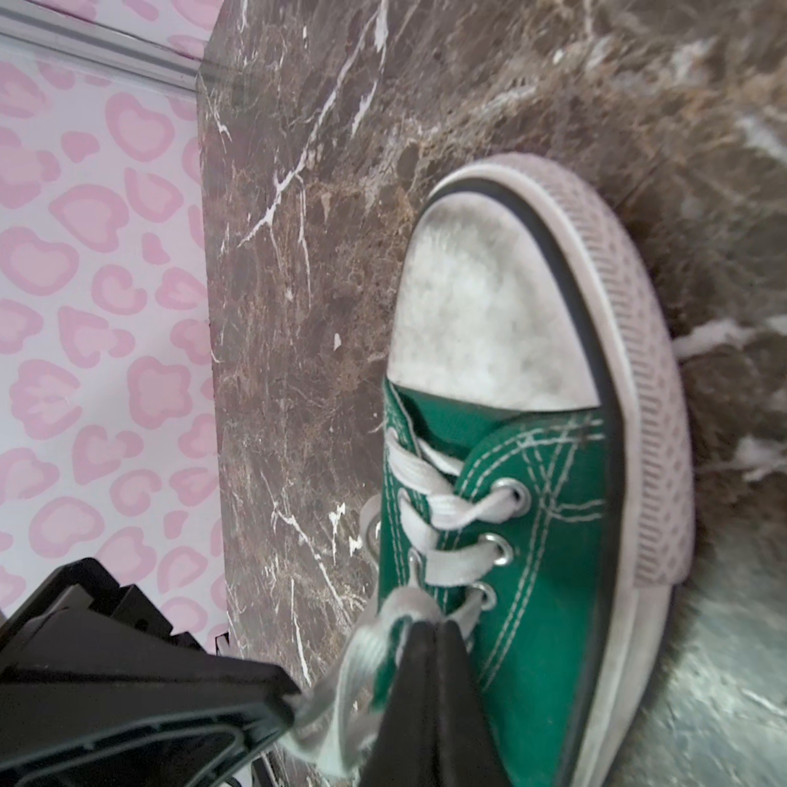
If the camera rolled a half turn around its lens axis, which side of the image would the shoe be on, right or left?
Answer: left
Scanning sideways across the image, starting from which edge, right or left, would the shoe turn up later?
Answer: left
